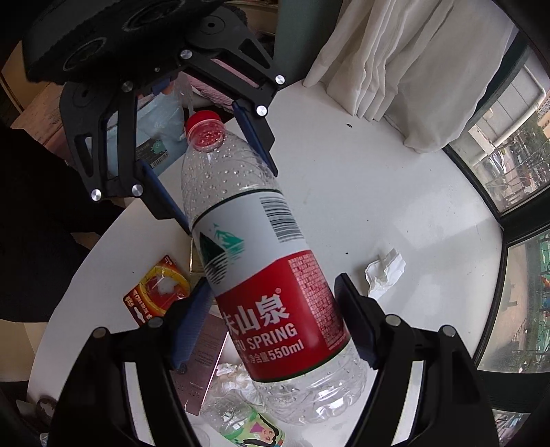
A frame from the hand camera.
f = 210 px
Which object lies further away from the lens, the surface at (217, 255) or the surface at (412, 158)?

the surface at (412, 158)

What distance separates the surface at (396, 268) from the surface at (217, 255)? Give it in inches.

11.3 inches

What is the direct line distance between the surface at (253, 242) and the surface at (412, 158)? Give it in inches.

18.8 inches

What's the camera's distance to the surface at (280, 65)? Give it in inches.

18.3 inches

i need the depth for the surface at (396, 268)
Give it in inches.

10.9 inches

